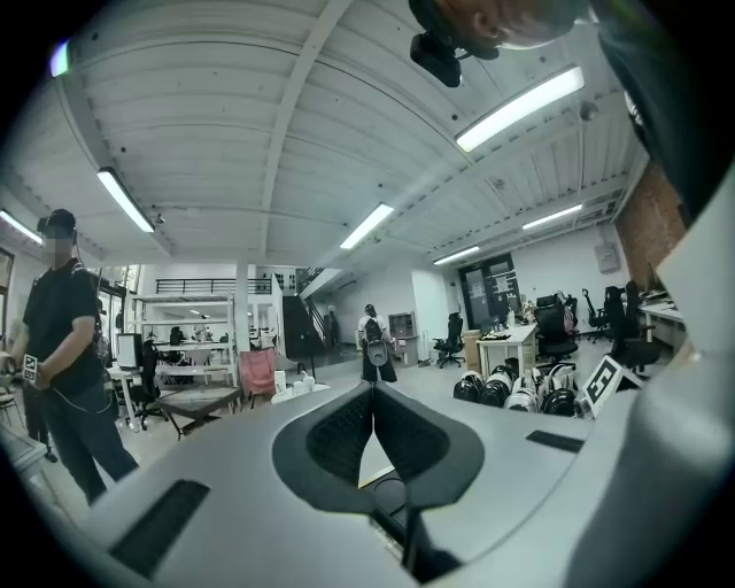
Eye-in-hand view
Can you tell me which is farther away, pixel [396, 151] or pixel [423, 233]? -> pixel [423, 233]
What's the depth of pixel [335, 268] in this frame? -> approx. 4.47 m
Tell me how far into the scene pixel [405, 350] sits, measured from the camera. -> approx. 4.24 m
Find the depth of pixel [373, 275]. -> approx. 5.32 m
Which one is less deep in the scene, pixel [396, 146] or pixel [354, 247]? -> pixel [396, 146]
